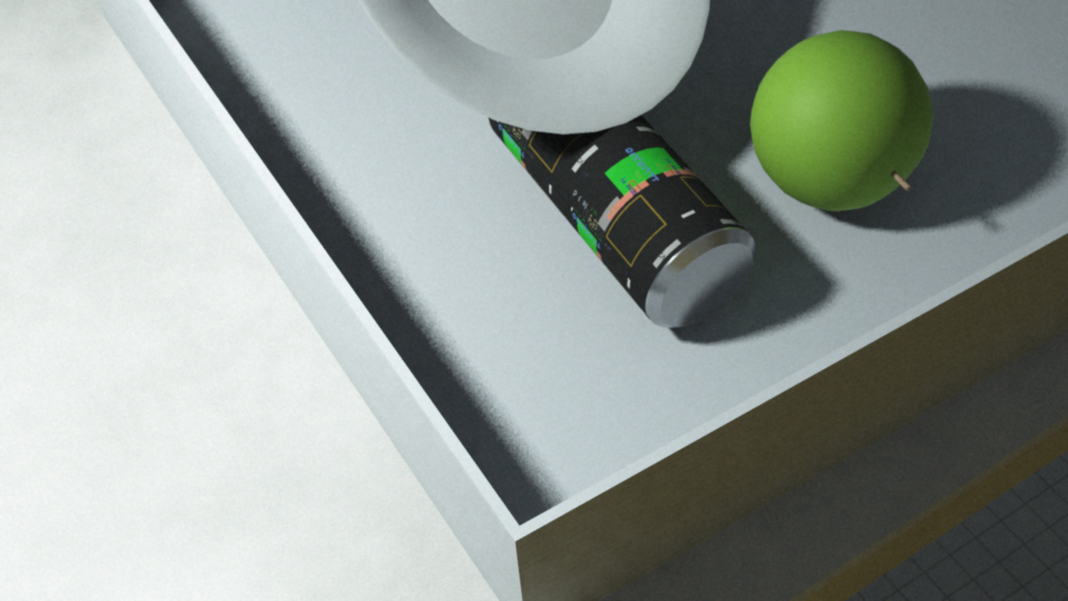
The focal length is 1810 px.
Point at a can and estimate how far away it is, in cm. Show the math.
Pixel: (641, 216)
Edge pixels: (579, 233), (676, 153)
Size in the image = √((676 − 579)² + (233 − 153)²) = 126 px
Actual size ≈ 5.2 cm
Distance from the camera = focal length × actual size / size in the image = 1810 × 5.2 / 126 = 74.7 cm
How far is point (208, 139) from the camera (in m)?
0.78
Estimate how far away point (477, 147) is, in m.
0.82
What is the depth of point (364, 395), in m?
0.73
